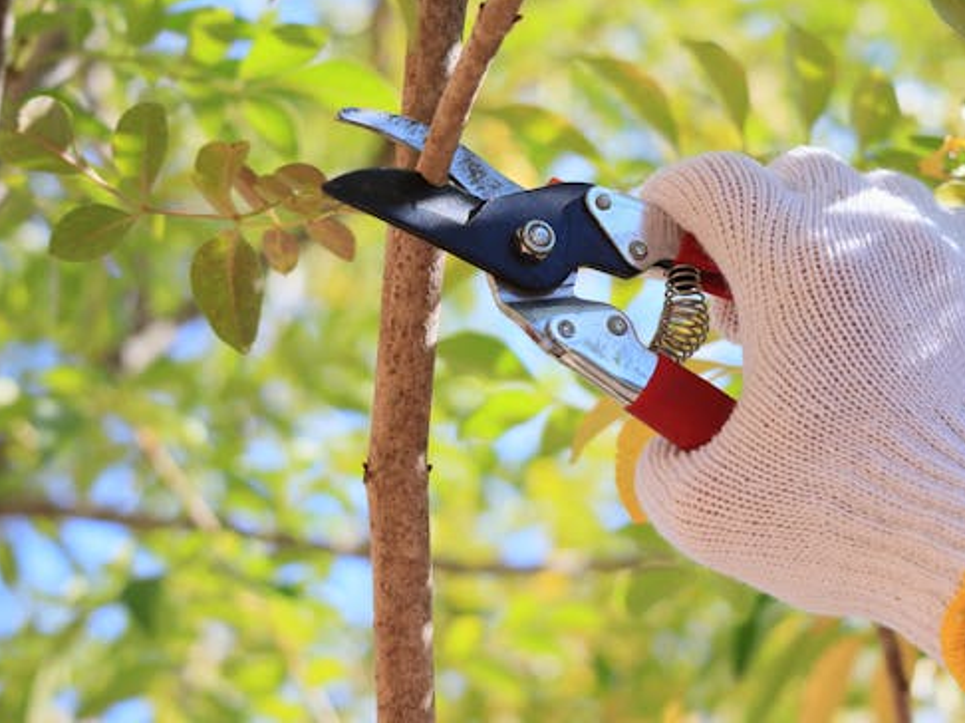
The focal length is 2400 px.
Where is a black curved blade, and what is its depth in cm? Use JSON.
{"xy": [487, 225], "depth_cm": 61.7}
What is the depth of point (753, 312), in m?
0.637
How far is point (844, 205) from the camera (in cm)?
65.4
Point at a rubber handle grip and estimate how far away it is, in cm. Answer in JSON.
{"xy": [682, 406], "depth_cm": 63.2}
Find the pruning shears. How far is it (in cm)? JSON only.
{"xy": [551, 267], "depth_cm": 63.2}
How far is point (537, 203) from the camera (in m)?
0.635
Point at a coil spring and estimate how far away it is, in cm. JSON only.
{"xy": [682, 314], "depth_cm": 64.2}
